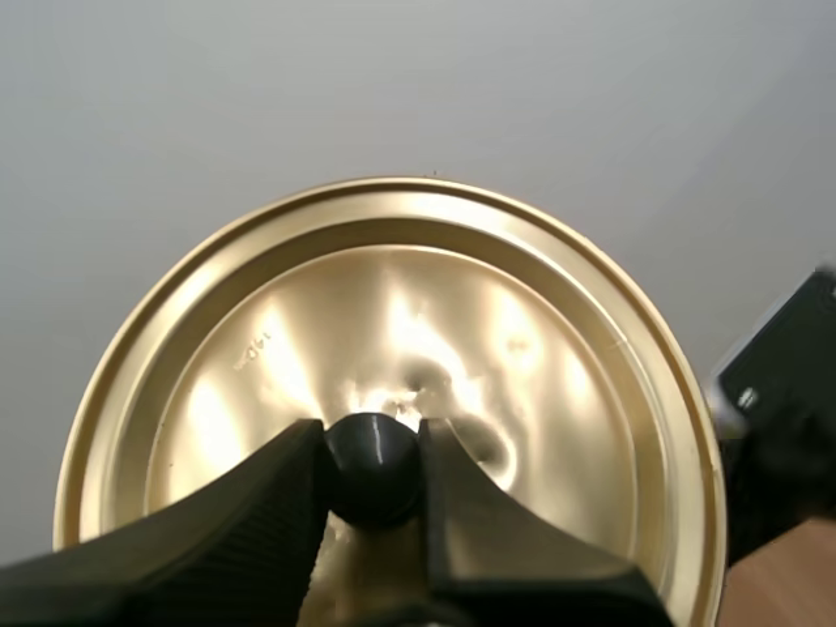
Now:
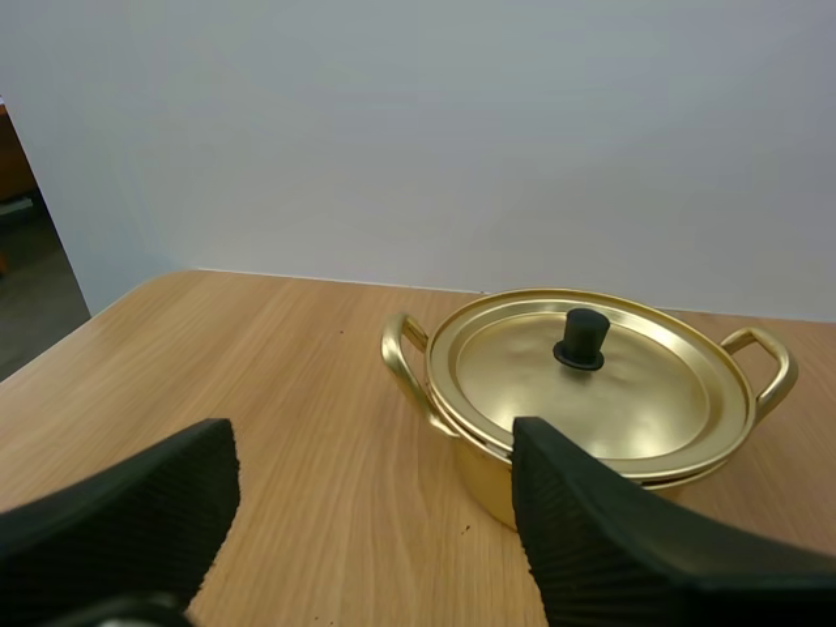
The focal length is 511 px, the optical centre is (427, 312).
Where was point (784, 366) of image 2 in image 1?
out of view
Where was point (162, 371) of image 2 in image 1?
out of view
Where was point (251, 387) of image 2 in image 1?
out of view
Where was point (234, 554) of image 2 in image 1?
out of view
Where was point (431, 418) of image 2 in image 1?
out of view
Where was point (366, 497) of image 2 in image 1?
out of view
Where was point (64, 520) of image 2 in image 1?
on the gripper
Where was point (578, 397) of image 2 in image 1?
out of view
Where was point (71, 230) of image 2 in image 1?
out of view
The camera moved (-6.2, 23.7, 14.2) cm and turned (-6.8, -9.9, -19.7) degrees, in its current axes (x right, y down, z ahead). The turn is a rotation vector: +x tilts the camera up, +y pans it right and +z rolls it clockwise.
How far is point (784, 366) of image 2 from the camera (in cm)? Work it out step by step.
Match in image 1: out of view, so can't triangulate
Estimated depth ≈ 25.0 cm
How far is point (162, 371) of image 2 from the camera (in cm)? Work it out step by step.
Match in image 1: out of view, so can't triangulate
Estimated depth ≈ 37.6 cm
